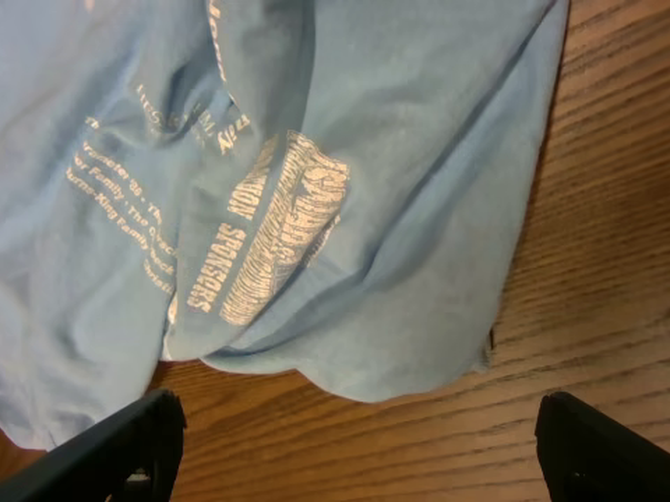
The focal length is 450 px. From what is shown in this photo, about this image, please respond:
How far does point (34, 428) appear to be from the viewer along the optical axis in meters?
0.373

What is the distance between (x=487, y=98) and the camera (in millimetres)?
156

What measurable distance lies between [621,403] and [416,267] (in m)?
0.099

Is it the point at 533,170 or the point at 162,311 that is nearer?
the point at 533,170

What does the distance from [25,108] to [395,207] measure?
22.6cm

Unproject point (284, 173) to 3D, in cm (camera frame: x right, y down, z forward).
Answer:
(-2.0, -3.1, 18.5)

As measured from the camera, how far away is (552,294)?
173mm

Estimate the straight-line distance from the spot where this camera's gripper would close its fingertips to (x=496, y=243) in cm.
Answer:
9.5

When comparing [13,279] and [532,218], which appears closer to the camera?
[532,218]

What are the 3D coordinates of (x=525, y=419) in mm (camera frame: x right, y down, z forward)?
(84, 74, 193)

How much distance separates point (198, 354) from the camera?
0.772 ft

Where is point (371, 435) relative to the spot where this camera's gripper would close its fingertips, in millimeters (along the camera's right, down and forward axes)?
(15, 62, 140)

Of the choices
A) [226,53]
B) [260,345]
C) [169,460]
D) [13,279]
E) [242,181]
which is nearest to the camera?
[169,460]

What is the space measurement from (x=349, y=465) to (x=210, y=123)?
190 mm

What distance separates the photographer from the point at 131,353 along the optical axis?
0.258 m

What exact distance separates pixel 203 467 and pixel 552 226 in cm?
27.1

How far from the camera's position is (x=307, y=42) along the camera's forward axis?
16.6 centimetres

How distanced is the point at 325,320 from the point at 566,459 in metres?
0.128

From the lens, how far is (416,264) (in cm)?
17.5

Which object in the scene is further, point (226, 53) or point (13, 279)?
point (13, 279)

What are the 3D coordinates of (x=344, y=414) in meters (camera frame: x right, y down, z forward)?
(0.005, 0.087, 0.239)

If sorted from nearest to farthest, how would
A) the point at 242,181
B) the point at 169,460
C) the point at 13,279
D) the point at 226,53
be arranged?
1. the point at 169,460
2. the point at 226,53
3. the point at 242,181
4. the point at 13,279

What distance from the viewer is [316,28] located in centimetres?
16.6

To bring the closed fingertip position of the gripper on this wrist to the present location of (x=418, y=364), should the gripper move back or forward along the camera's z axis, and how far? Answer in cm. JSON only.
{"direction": "forward", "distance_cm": 8.5}

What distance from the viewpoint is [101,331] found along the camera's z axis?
0.255m

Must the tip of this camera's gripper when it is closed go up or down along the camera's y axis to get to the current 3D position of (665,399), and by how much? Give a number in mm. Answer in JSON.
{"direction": "down", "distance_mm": 22}

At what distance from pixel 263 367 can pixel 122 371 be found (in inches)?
4.07
